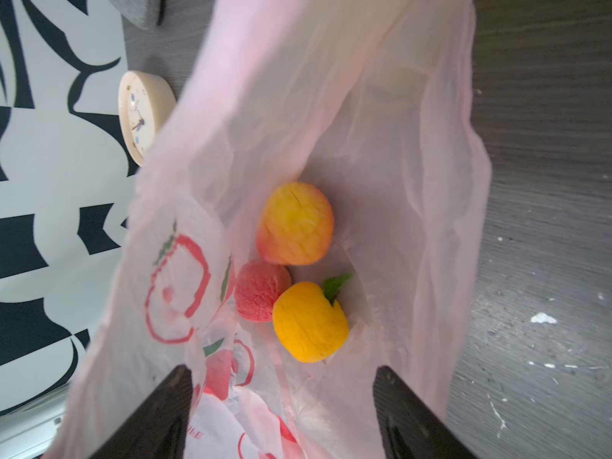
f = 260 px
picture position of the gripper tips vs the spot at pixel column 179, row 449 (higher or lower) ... higher
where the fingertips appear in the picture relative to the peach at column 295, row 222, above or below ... below
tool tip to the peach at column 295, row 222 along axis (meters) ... 0.115
